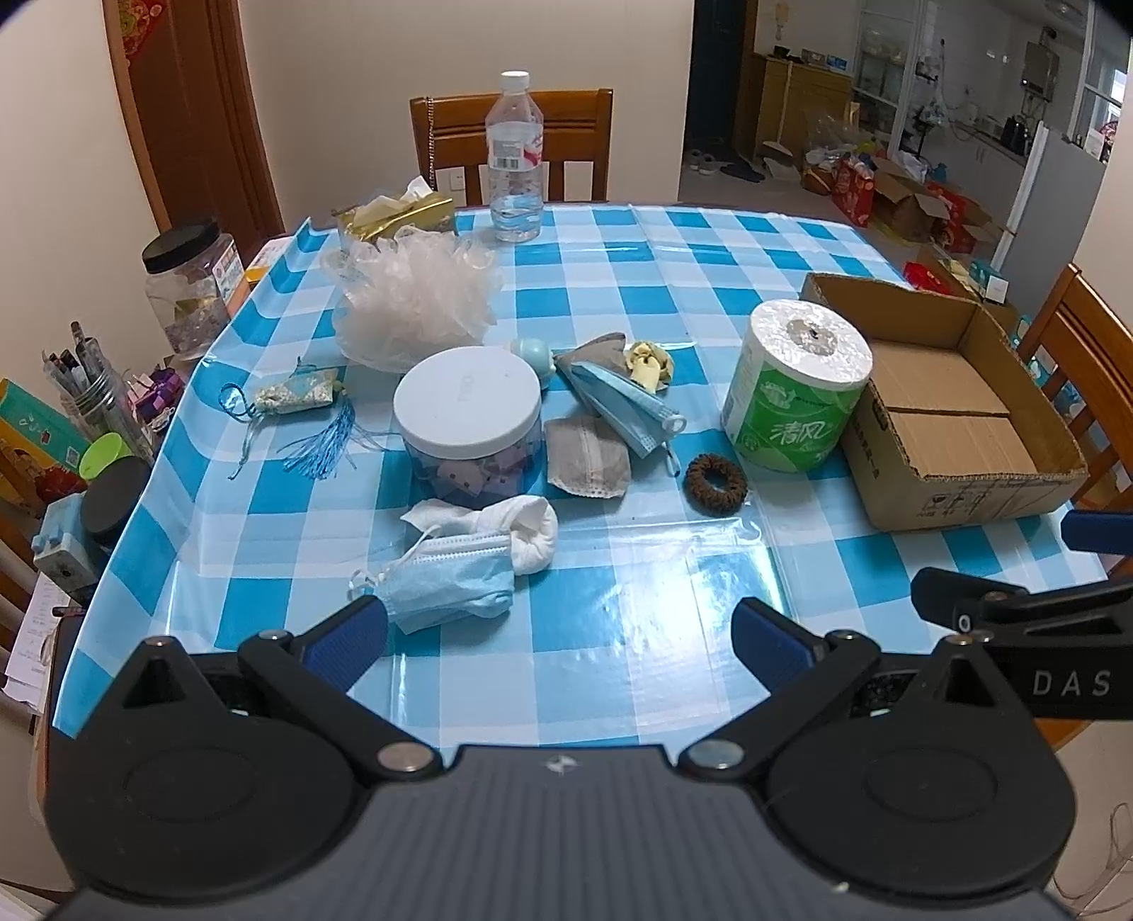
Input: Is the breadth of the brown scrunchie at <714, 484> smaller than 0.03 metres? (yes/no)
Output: No.
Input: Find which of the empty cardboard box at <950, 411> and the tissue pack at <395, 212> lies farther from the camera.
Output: tissue pack
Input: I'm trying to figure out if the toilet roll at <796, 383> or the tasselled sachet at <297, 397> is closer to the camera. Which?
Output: toilet roll
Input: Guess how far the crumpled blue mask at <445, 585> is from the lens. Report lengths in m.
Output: 0.287
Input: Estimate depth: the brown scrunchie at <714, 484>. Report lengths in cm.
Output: 38.3
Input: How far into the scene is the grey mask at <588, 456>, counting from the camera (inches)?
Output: 14.6
